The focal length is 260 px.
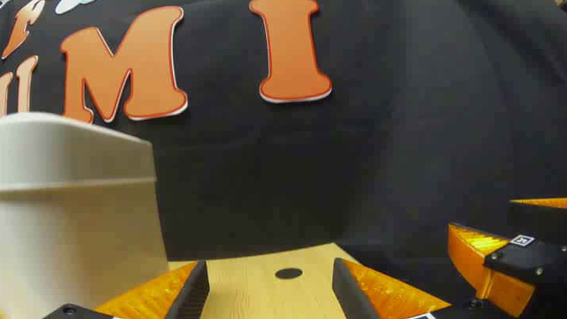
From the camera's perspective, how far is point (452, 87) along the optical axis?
43.1 cm

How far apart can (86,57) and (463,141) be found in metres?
0.91

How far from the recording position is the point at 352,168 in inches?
22.23

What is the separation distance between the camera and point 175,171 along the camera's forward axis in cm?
53.1

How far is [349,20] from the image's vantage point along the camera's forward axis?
52.5 centimetres

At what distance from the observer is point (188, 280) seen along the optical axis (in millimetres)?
115

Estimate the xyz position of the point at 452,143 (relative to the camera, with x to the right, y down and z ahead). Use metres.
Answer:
(0.346, -0.035, 0.434)

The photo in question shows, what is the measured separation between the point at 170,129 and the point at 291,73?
11.76 inches

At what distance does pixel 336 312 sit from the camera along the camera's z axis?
33.7cm

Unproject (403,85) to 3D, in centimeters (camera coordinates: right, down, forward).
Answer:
(28.8, -19.6, 52.8)

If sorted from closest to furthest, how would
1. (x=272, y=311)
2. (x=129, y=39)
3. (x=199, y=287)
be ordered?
(x=199, y=287) → (x=272, y=311) → (x=129, y=39)

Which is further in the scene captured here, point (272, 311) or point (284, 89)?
point (284, 89)

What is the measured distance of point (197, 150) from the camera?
0.53m

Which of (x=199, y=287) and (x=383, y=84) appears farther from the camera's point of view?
(x=383, y=84)

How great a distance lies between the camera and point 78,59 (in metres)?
0.45

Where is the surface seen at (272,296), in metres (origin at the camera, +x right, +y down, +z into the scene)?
(-0.017, 0.292, 0.410)

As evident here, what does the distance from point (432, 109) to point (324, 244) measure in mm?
441

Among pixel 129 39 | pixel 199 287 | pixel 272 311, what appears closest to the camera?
pixel 199 287

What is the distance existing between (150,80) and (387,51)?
565 mm

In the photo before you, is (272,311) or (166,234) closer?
(272,311)

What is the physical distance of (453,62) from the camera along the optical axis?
0.42 m

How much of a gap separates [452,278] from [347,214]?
31.3 centimetres

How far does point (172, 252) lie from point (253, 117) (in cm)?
41.8
